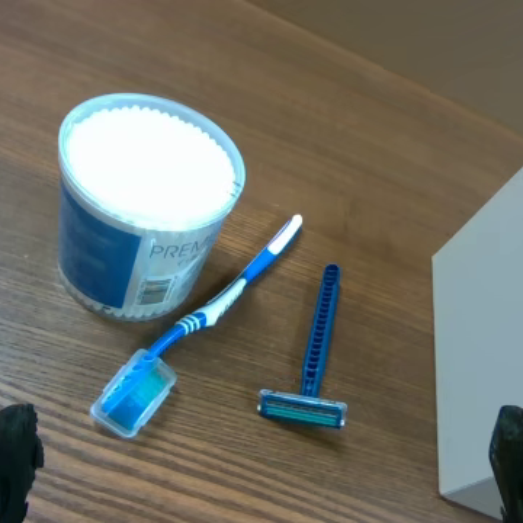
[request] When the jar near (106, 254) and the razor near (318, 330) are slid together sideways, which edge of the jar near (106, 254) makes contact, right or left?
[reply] Right.
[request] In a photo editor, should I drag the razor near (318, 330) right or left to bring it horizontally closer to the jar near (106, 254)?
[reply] Left.
